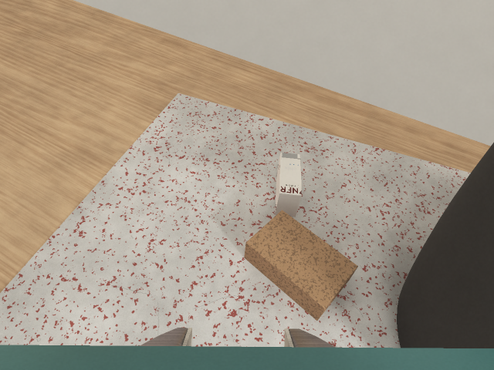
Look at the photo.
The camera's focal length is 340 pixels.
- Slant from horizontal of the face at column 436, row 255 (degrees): 85°
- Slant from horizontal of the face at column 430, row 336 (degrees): 84°
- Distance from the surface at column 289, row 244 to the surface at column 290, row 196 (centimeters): 5.8 centimetres
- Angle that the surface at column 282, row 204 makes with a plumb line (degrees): 0°
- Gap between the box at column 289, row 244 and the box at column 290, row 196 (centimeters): 1.5 centimetres
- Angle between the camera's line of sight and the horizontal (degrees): 49°
